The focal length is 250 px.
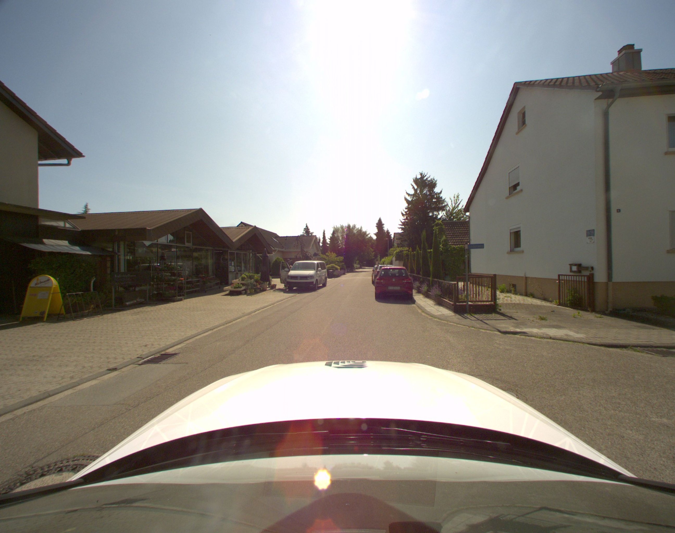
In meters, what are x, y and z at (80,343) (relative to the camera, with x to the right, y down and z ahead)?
(-5.80, 1.73, 5.59)

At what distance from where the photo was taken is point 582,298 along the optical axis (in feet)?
26.6

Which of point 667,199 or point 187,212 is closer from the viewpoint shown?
point 667,199

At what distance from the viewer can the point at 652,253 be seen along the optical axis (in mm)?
7401

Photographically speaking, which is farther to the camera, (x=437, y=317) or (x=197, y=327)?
(x=437, y=317)

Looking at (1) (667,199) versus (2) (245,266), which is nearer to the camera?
(1) (667,199)

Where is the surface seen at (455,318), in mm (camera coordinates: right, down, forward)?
(3289, 1526, 7315)

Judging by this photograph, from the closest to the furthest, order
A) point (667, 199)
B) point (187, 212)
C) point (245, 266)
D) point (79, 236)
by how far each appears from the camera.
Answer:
point (667, 199), point (79, 236), point (187, 212), point (245, 266)

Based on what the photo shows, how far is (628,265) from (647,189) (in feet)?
7.44

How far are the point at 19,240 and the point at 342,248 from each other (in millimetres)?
50160

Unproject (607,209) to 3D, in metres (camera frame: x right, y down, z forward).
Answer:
(7.84, -1.61, 7.46)

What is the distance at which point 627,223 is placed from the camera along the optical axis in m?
7.48

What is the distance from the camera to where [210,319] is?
8074mm

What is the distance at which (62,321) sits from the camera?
25.7 feet

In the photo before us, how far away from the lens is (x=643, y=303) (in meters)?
7.42

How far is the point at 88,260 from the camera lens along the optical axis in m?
9.76

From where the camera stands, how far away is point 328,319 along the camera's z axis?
7.50 m

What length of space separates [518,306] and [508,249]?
4.68 meters

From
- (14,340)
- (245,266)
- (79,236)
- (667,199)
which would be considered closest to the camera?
(14,340)

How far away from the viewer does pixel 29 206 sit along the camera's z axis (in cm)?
934

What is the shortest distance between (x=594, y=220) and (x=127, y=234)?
16.9 m

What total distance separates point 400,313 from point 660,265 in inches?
301

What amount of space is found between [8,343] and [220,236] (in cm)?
1045
